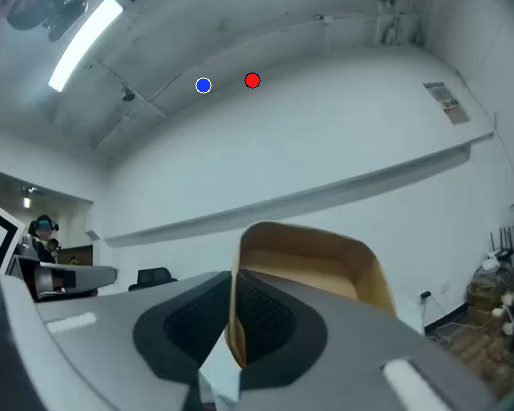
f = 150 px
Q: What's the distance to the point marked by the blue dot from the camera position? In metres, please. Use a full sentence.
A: From the viewpoint of this photo, the point marked by the blue dot is 1.56 meters away.
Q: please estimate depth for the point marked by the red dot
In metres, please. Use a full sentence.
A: The estimated depth of the point marked by the red dot from the camera is 1.58 meters.
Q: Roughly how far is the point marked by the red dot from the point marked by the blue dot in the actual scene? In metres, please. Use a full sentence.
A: Measured point to point, the point marked by the red dot and the point marked by the blue dot are 0.62 meters apart.
